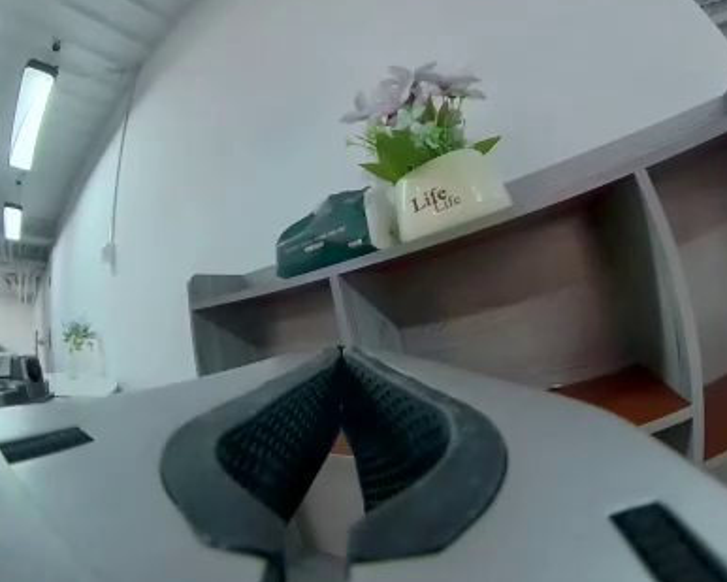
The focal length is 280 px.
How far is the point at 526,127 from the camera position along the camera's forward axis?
0.31 meters

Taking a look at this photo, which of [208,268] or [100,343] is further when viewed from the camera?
[100,343]

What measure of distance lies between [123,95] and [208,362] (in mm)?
2086

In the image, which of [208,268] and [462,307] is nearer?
[462,307]

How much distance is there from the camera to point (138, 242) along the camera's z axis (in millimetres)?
891

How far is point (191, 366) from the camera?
0.71 meters

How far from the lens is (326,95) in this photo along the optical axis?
453 millimetres

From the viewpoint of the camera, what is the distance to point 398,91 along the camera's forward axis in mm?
234

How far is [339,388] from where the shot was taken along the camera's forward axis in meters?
0.12

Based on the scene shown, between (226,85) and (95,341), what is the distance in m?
1.60

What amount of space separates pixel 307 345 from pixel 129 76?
2216 mm

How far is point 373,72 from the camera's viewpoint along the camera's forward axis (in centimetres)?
40.2

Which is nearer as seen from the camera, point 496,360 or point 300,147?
point 496,360

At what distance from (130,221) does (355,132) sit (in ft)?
3.55

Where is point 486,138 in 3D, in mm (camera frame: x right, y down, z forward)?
(174, -200, 335)

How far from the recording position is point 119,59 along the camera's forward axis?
3.423 feet

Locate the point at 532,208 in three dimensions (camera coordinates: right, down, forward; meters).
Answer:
(0.145, -0.064, 0.217)

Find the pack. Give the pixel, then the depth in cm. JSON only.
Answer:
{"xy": [324, 234], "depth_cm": 34.3}
